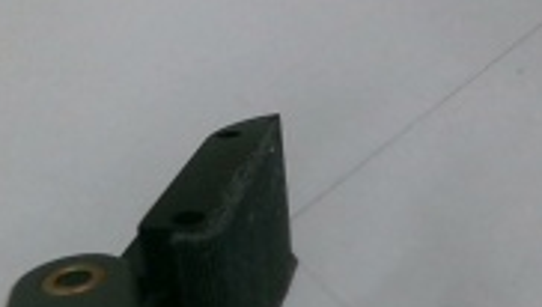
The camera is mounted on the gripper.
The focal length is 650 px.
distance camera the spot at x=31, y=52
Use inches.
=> 8.9 inches
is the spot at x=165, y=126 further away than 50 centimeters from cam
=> no
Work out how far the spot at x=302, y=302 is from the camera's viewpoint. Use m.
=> 0.162 meters
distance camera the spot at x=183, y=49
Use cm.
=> 22.0 centimeters
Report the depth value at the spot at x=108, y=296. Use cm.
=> 7.8 centimeters
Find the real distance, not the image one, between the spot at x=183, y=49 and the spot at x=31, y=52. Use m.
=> 0.047 meters
